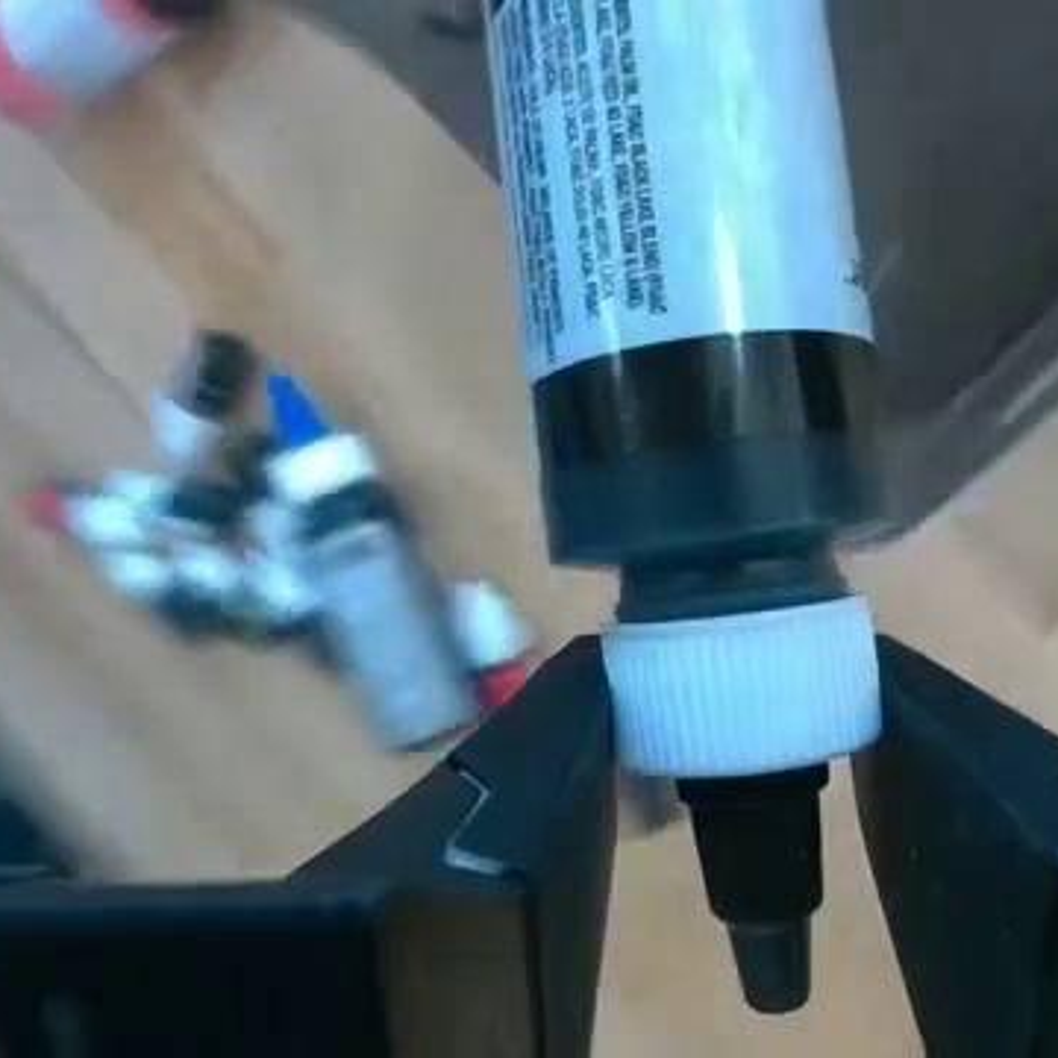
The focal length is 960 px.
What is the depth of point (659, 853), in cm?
30.8
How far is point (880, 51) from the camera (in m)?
0.219
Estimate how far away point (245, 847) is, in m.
0.389
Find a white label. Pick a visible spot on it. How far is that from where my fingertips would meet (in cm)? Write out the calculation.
Where the fingertips would meet: at (756, 692), depth ≈ 10.9 cm
White label: at (671, 130), depth ≈ 8.9 cm
Forward = object depth − fingertip depth = 8.9 − 10.9 = -2.0 cm
Right of the fingertips ≈ -1.0 cm
Down from the fingertips ≈ -5.6 cm
Total distance = √(forward² + right² + down²) = √((-2.0)² + (-1.0)² + (-5.6)²) = 6.0 cm
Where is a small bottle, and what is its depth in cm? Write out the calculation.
Location: (362, 568)
Opposite edges: (307, 580), (406, 536)
Size in the image = √((406 − 307)² + (580 − 536)²) = 108 px
Real size ≈ 3.6 cm
Distance from the camera = focal length × real size / size in the image = 960 × 3.6 / 108 = 32.0 cm
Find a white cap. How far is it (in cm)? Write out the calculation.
Location: (747, 695)
Opposite edges: (735, 615), (755, 775)
Size in the image = √((755 − 735)² + (775 − 615)²) = 161 px
Real size ≈ 1.4 cm
Distance from the camera = focal length × real size / size in the image = 960 × 1.4 / 161 = 8.3 cm
